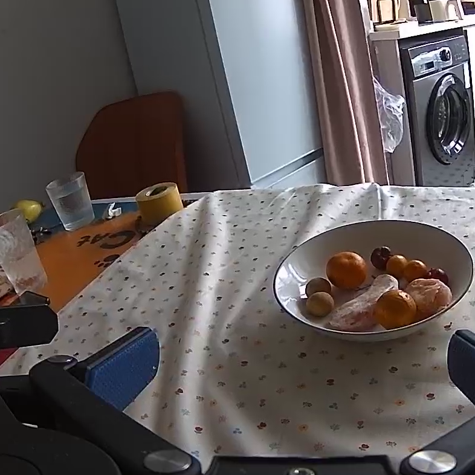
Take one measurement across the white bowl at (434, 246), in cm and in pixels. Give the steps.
Actual size ≈ 20.6 cm
Edge pixels: (274, 291), (472, 270)
Size in pixels = √((472 - 274)² + (291 - 270)²) = 199 px
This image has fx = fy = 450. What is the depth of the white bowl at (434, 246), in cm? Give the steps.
Distance = focal length × actual size / size in pixels = 450 × 20.6 / 199 = 46.6 cm
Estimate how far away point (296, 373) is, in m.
0.401
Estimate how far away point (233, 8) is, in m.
1.161
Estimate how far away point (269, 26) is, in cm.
126.8
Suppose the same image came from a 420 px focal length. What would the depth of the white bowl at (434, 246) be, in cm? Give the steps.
Distance = focal length × actual size / size in pixels = 420 × 20.6 / 199 = 43.5 cm
